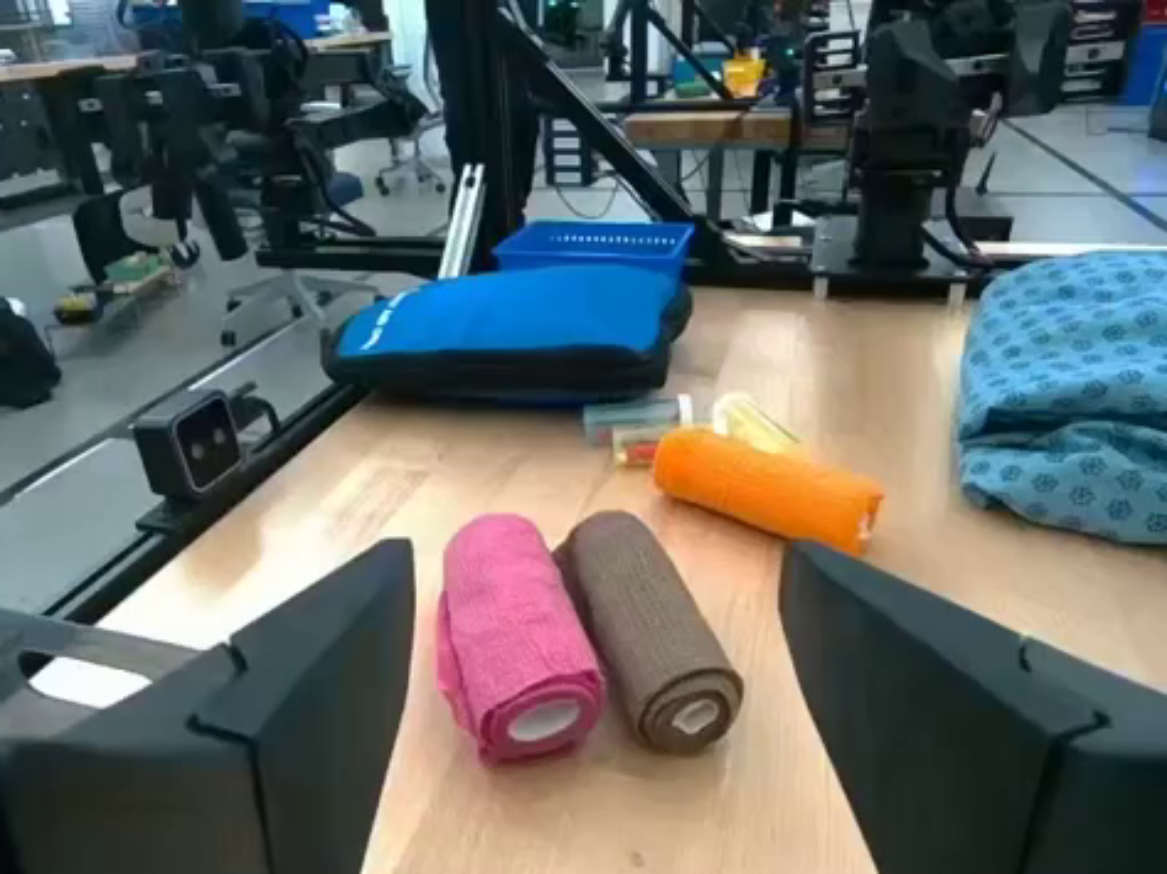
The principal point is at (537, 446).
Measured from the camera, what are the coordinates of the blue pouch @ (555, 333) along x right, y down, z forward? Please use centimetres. (1.3, -6.5, 49.4)
